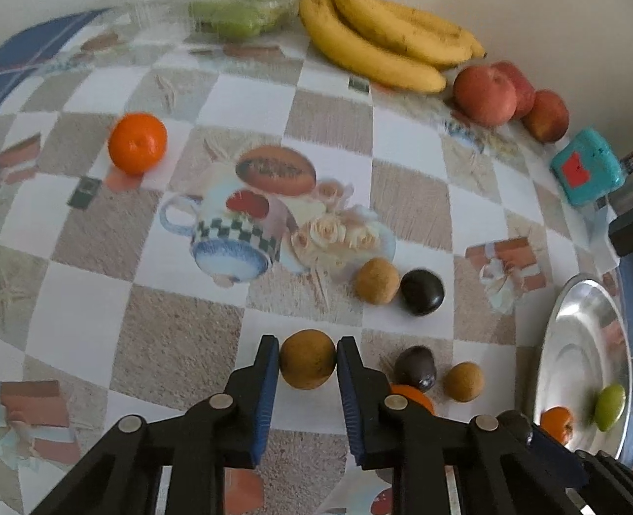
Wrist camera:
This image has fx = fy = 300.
Give the depth of pixel (111, 316) relative to the camera.
Options: 7.0 cm | 13.9 cm | 3.5 cm | 27.6 cm
Answer:
13.9 cm
Along the viewing direction, how far away is pixel (74, 102)?
Options: 9.7 cm | 2.9 cm | 17.6 cm | 5.3 cm
Answer:
17.6 cm
How far into the scene is pixel (313, 341), counting from the camera?
Options: 52.8 cm | 20.3 cm | 32.8 cm | 12.6 cm
Answer:
12.6 cm
